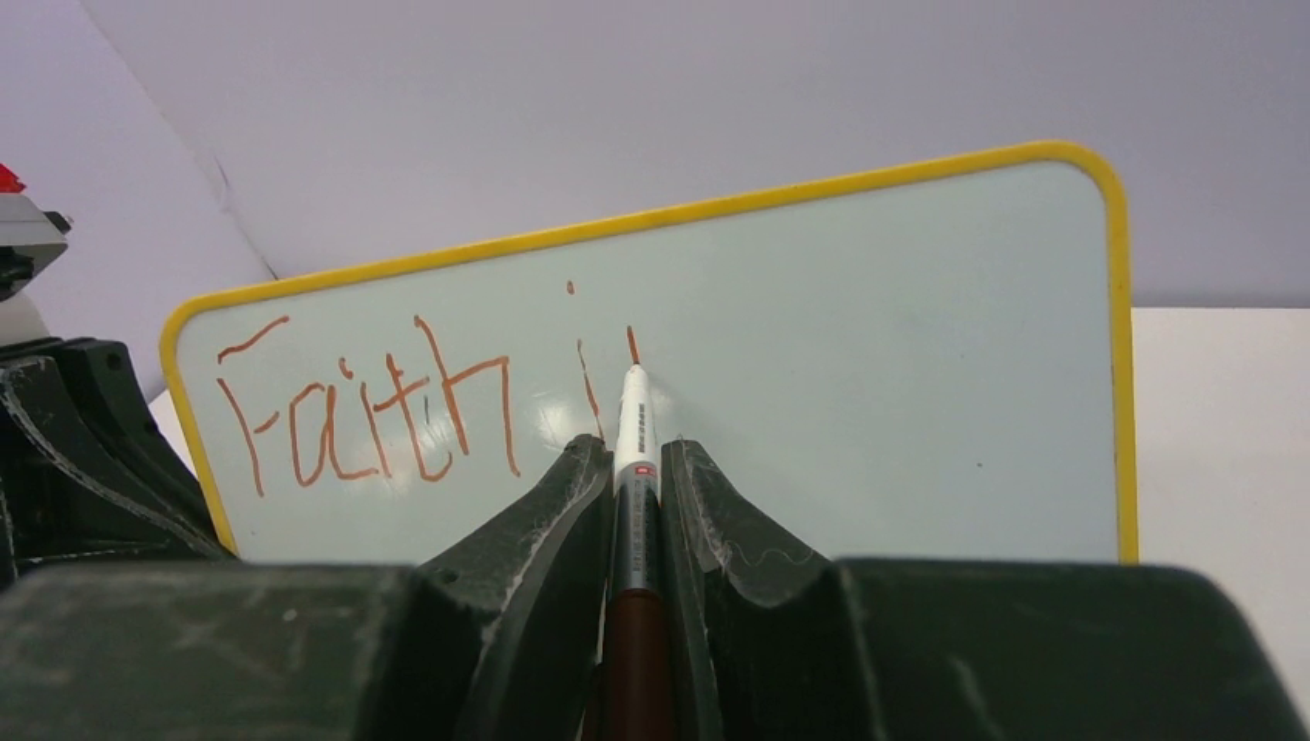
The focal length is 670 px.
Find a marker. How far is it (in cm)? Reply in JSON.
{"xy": [638, 678], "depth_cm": 8.7}
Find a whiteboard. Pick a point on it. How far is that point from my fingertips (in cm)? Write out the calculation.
Where the fingertips would meet: at (636, 451), depth ≈ 14.9 cm
Whiteboard: at (870, 317), depth ≈ 22.2 cm
Ahead = object depth - fingertip depth = 22.2 - 14.9 = 7.3 cm
Right of the fingertips ≈ 7.6 cm
Down from the fingertips ≈ -3.6 cm
Straight-line distance = √(ahead² + right² + down²) = √(7.3² + 7.6² + (-3.6)²) = 11.1 cm
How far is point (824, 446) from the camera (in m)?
0.232
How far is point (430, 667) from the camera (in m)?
0.036
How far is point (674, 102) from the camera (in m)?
0.539
